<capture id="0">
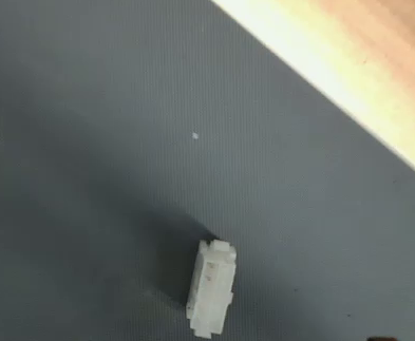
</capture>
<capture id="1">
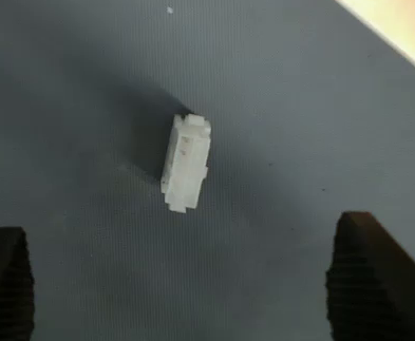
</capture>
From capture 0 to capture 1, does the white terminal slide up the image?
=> yes
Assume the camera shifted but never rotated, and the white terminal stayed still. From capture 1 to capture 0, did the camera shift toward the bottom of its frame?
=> no
